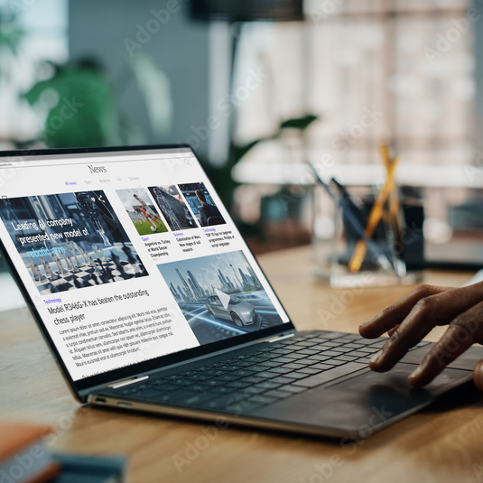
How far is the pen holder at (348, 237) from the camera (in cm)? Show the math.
Endpoints: (314, 247), (424, 247)
True size ≈ 18.8 cm
Size in the image = 424 − 314 = 110 px
Focal length ≈ 780 px
Depth = focal length × true size / size in the image = 780 × 18.8 / 110 = 133.3 cm
